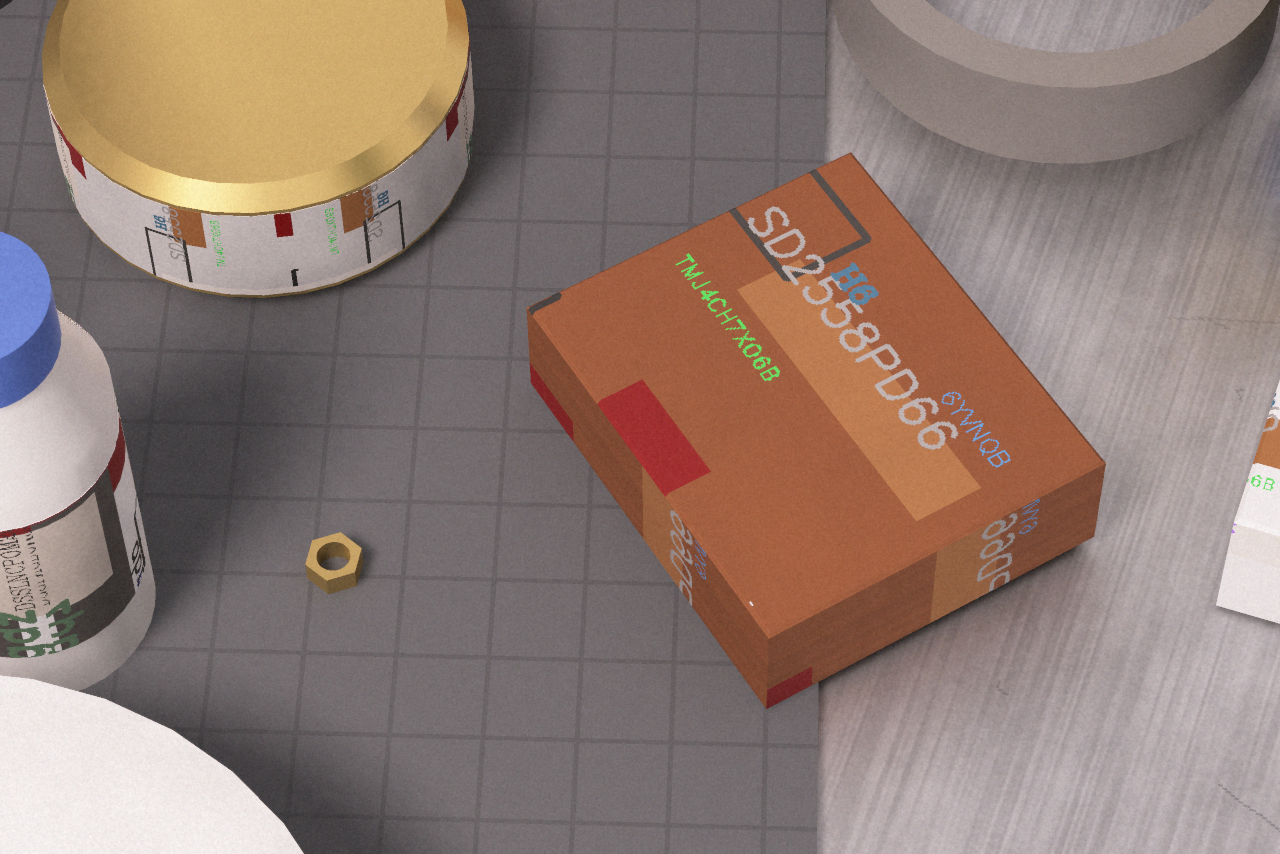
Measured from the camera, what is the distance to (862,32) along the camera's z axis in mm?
775

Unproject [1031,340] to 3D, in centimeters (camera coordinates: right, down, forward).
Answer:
(7.8, -1.7, 74.4)

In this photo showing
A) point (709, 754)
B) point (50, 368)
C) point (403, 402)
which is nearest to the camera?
point (50, 368)

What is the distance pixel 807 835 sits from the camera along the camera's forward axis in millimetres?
677

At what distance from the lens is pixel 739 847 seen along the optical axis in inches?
26.60

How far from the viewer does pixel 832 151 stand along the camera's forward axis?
77.2 cm

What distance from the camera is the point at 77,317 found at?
746mm

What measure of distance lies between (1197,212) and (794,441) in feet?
0.39

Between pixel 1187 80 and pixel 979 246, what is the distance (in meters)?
0.05

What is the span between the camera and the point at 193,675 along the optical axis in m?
0.70

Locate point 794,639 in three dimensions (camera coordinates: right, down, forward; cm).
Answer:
(2.8, 3.8, 67.7)

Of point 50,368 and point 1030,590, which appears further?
point 1030,590

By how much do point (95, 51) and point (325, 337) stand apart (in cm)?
7.2

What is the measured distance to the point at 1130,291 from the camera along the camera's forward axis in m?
0.75

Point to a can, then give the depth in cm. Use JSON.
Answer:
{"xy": [260, 133], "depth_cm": 72.8}

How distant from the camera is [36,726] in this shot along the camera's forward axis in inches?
25.50

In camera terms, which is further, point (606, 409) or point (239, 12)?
point (239, 12)

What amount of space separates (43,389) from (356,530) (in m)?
0.10
